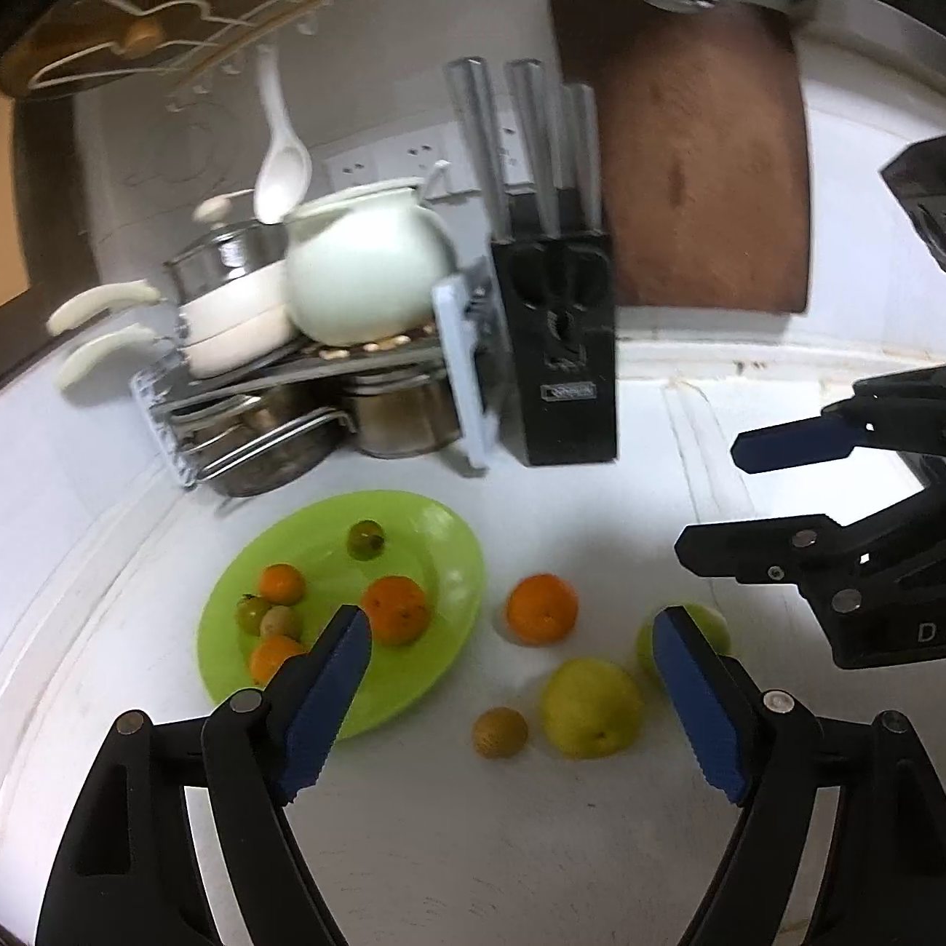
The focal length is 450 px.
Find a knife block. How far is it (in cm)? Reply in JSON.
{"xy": [554, 284], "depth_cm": 28.5}
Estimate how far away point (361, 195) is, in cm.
26.0
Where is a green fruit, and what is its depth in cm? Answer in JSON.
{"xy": [591, 704], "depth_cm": 17.6}
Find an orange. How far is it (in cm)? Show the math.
Pixel: (543, 605)
Opposite edges: (506, 609), (578, 609)
Size in pixels = 578 − 506 = 72 px
Real size ≈ 4.0 cm
Depth = focal length × real size / size in pixels = 450 × 4.0 / 72 = 25.0 cm
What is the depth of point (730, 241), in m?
0.377
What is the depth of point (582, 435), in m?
0.373
